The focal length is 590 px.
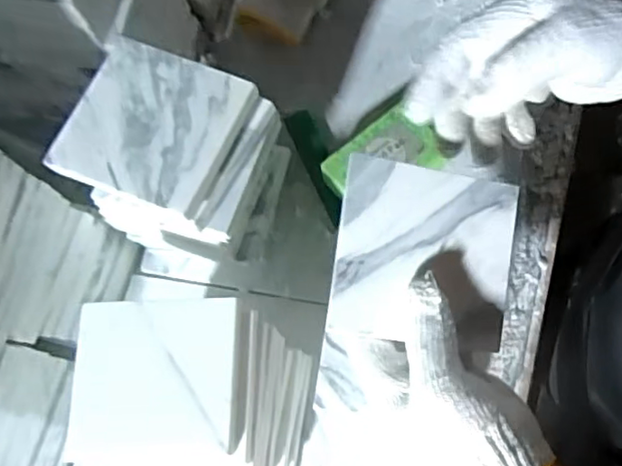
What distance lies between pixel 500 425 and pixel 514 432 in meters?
0.012

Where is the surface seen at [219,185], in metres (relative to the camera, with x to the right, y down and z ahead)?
(-0.055, -0.028, 0.425)

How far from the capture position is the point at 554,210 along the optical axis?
1.639ft

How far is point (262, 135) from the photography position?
0.446 meters

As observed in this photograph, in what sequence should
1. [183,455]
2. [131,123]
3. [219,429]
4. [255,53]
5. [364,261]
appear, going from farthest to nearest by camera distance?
[255,53]
[183,455]
[131,123]
[219,429]
[364,261]

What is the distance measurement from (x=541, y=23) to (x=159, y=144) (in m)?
0.244

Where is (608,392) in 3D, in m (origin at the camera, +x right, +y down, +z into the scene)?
(0.172, 0.092, 0.307)

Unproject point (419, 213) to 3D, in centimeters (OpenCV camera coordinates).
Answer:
(6.3, -1.0, 33.6)

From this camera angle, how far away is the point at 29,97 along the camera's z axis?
1.928 ft

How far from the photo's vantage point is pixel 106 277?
1.723ft

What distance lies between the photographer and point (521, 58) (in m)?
0.314

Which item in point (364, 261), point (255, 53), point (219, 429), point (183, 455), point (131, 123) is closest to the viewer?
point (364, 261)

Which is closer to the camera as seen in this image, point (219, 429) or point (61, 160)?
point (219, 429)

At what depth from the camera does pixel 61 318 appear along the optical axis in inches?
19.13

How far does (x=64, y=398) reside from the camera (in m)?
0.498

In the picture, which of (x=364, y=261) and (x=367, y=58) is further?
(x=367, y=58)

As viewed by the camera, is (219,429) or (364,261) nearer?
(364,261)

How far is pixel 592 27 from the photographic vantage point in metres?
0.304

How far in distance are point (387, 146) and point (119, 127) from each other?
0.194 m

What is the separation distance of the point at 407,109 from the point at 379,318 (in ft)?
0.399

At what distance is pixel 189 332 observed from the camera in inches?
15.86

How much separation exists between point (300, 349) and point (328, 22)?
312mm
